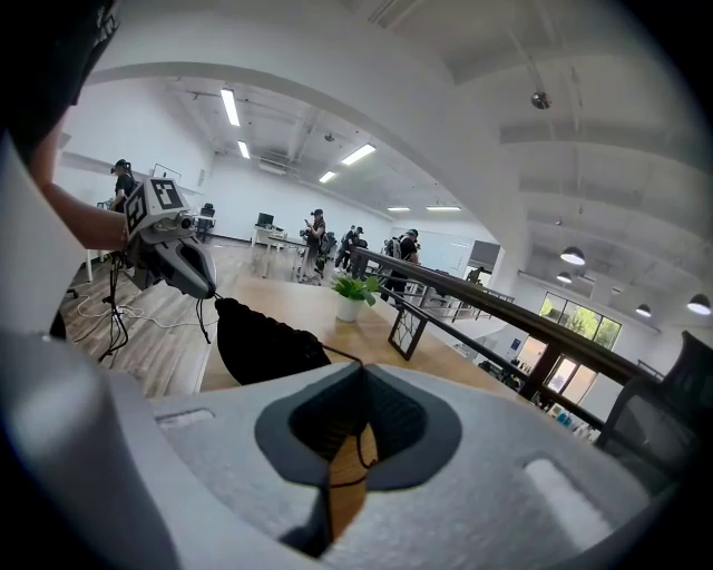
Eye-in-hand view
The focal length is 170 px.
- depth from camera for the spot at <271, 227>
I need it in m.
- 5.067 m, roughly.
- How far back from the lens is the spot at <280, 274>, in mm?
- 3363 mm, roughly.
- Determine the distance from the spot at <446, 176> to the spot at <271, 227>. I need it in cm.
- roughly 521.8 cm
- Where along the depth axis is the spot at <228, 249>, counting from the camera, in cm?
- Its depth is about 384.2 cm.
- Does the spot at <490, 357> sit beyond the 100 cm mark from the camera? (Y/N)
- N
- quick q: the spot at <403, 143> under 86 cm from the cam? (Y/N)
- N
